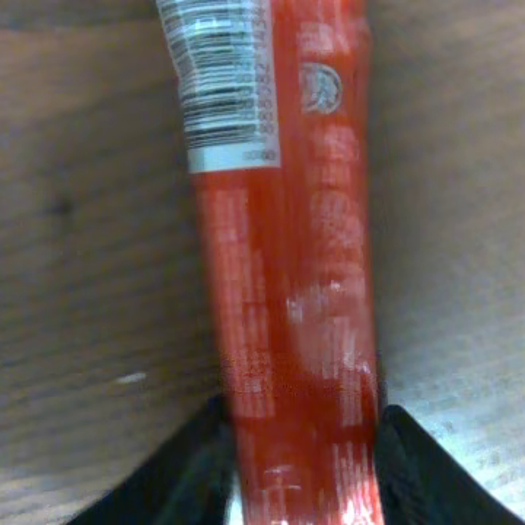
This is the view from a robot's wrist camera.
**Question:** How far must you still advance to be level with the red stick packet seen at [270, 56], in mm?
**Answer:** 9 mm

